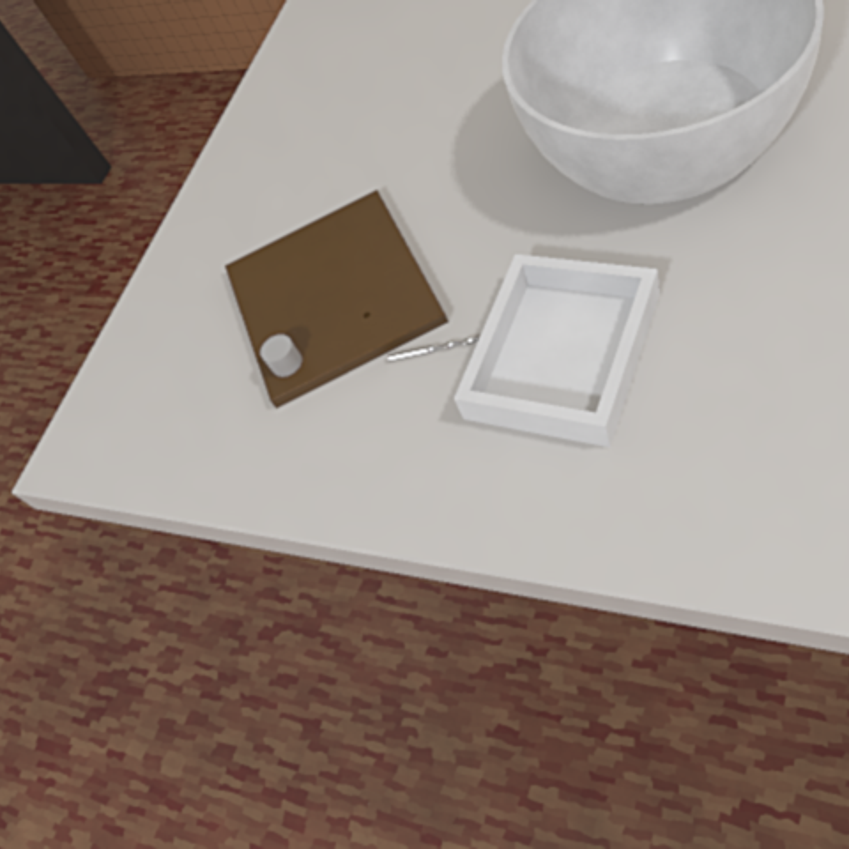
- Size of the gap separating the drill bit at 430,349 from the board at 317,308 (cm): 0.5 centimetres
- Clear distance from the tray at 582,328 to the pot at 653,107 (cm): 5.8 centimetres
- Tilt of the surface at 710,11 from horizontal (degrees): 68°
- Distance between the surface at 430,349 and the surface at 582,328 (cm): 10.4 centimetres
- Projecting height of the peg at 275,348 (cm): 1.8 centimetres
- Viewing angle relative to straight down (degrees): 36°
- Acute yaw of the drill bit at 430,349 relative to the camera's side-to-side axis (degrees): 3°
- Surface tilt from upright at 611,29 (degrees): 22°
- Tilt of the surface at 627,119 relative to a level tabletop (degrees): 0°
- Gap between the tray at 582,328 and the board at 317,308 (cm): 3.9 centimetres
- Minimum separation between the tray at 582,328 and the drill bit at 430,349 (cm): 1.1 centimetres
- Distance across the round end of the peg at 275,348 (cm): 2.2 centimetres
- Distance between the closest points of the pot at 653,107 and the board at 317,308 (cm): 11.6 centimetres
